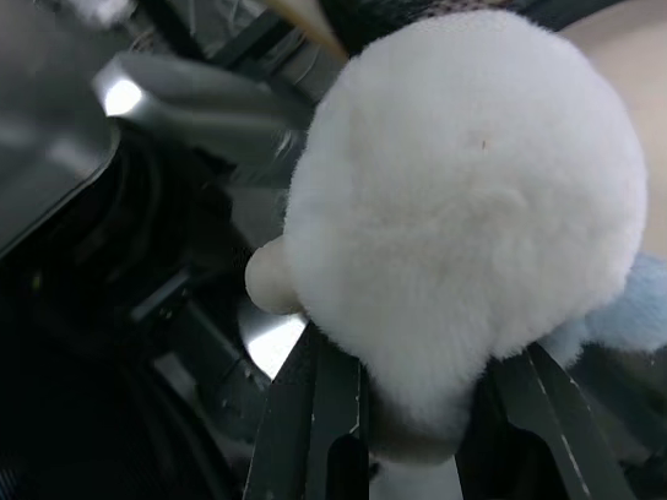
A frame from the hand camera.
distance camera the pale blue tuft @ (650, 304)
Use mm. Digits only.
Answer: 70
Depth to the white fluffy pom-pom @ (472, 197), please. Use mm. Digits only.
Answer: 61
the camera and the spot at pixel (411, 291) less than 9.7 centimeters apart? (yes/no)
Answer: yes
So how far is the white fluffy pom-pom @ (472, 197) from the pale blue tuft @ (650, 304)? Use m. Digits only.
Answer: 0.034
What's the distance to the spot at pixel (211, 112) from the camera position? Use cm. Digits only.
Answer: 37.9
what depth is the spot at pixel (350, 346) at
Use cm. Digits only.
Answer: 7.1
